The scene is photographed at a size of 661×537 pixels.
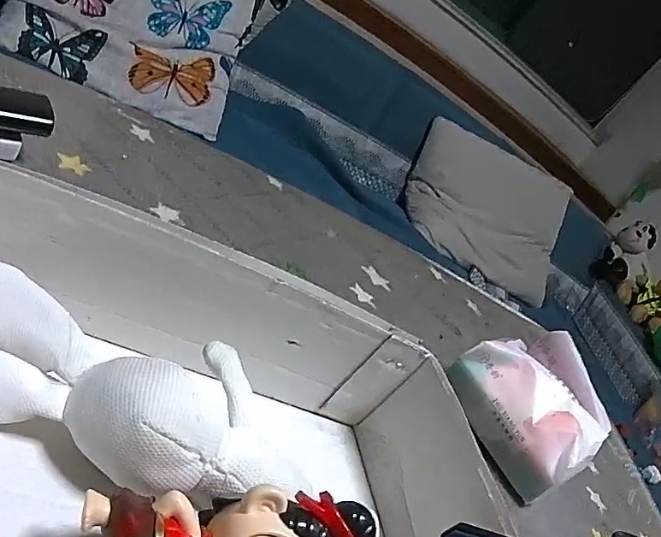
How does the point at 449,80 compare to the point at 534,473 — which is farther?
the point at 449,80

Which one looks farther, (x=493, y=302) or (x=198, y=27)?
(x=198, y=27)

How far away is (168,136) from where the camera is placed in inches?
20.86

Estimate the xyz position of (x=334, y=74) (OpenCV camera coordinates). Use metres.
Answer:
(0.016, -0.599, 1.890)

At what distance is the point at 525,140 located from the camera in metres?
2.639

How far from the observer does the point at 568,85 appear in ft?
9.633

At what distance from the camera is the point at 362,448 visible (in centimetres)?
35.2

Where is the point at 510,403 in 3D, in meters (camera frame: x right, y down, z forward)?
(0.131, 0.094, 0.440)

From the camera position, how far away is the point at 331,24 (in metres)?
1.816

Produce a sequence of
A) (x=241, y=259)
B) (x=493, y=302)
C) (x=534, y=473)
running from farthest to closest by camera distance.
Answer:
(x=493, y=302) → (x=534, y=473) → (x=241, y=259)

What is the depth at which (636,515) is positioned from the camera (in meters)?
0.566

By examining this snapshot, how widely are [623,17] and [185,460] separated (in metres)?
3.231

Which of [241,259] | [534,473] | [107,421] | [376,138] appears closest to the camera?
[107,421]

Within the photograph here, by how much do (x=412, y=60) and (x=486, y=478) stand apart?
2254 millimetres

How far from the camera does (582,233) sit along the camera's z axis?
7.963ft

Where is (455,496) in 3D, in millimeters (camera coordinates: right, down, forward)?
(61, 108, 288)

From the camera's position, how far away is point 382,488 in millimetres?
325

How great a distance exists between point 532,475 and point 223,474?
0.928ft

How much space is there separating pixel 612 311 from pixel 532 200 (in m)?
0.558

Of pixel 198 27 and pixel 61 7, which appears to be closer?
pixel 61 7

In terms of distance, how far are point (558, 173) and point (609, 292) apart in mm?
645

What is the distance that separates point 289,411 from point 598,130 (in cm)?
314.2

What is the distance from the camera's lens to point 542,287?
2169 millimetres
